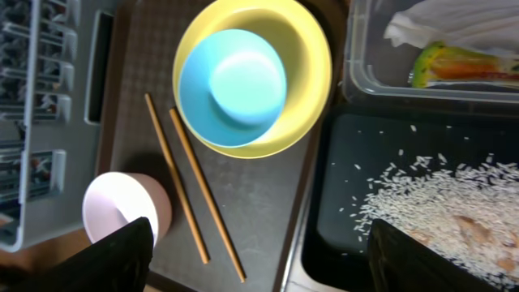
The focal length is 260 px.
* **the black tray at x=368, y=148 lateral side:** right
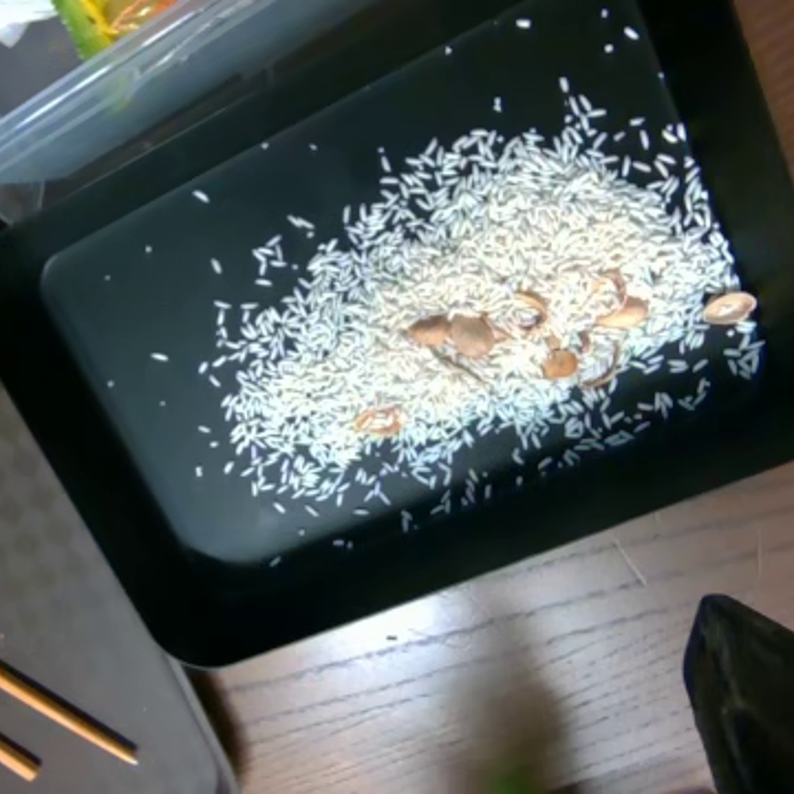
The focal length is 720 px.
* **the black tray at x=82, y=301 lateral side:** left
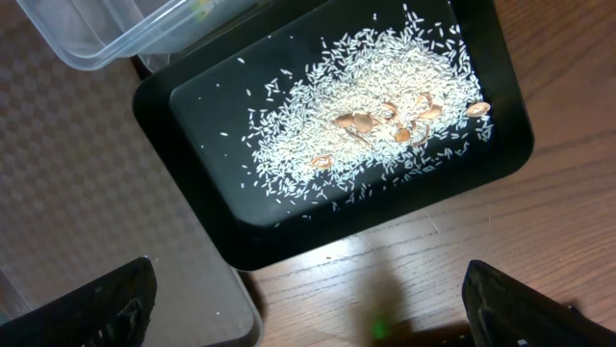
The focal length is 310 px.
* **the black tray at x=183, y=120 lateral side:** left
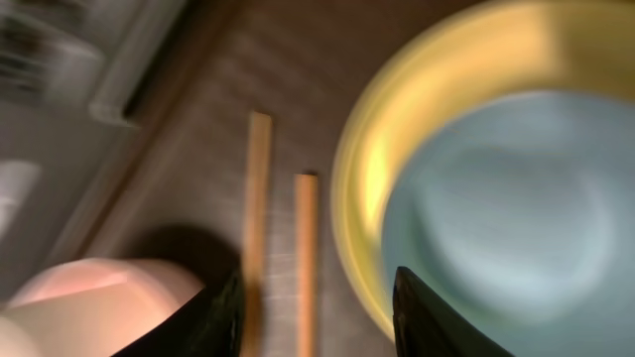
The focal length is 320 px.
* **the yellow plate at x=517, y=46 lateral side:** right
